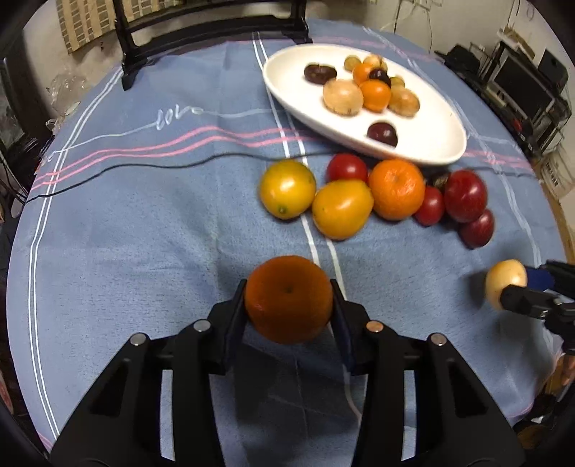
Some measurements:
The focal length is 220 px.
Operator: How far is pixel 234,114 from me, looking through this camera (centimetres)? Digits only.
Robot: 20.4
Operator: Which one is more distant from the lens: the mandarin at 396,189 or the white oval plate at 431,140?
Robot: white oval plate
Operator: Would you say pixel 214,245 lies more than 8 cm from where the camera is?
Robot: yes
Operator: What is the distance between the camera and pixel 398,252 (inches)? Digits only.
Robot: 6.0
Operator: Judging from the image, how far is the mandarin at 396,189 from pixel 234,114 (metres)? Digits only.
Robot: 0.172
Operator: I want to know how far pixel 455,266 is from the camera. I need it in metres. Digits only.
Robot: 0.146
